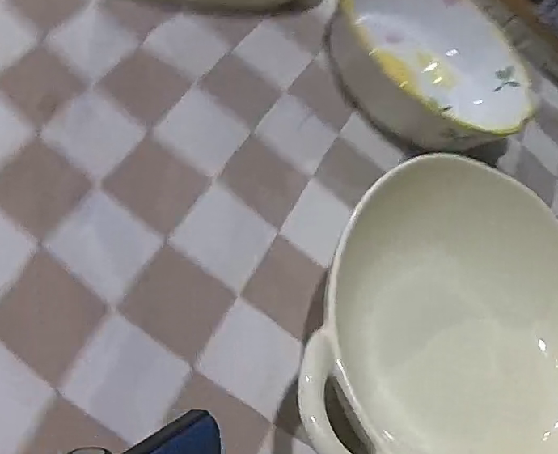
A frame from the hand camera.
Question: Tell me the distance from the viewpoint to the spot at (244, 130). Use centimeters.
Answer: About 30.6 cm

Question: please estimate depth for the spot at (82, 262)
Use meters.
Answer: About 0.234 m

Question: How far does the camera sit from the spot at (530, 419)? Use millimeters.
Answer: About 277 mm

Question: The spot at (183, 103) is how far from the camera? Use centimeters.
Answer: About 29.7 cm

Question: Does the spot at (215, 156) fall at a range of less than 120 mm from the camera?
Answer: No

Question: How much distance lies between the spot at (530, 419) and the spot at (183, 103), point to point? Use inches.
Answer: About 9.4 in

